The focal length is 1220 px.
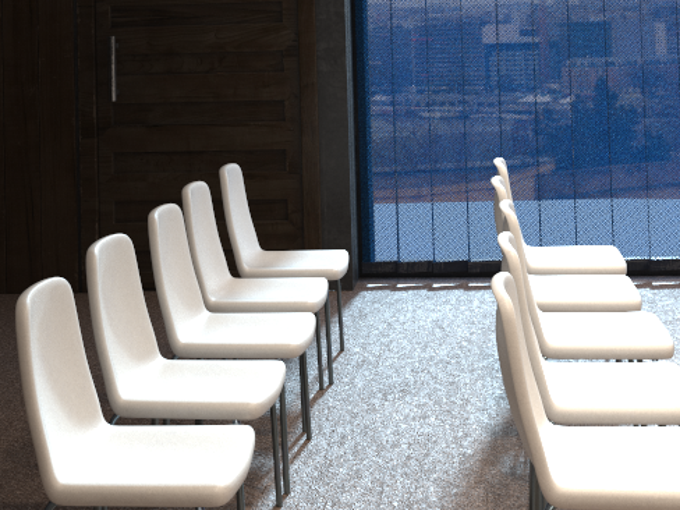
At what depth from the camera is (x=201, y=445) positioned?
339 cm

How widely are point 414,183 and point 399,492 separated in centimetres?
315

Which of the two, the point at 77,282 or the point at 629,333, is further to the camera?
the point at 77,282

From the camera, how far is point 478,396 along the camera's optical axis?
5.23 m

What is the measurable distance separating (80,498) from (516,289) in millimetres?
1261

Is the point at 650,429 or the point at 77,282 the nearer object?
the point at 650,429

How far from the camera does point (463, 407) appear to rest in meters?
5.10

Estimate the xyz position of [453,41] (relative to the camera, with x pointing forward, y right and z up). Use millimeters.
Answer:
(7037, 661, 1219)

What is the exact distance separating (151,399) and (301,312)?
1039 millimetres

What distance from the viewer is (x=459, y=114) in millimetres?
7121

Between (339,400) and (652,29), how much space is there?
9.94ft

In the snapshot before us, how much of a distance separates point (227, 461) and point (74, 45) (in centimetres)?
435

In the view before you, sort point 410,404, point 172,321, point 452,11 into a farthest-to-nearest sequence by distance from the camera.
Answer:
point 452,11, point 410,404, point 172,321

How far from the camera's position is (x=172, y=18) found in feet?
23.0

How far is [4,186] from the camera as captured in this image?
7254 mm

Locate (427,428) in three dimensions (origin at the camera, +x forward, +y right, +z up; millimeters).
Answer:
(4879, 329, -629)

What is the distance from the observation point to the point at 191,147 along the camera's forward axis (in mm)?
7110

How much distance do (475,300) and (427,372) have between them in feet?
4.37

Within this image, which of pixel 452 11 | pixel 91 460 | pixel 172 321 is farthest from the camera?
pixel 452 11

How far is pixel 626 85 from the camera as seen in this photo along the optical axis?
6958 mm

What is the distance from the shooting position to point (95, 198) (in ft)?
23.6

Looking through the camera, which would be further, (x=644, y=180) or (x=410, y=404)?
(x=644, y=180)

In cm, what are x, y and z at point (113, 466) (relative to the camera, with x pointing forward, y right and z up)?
(329, -57, -51)
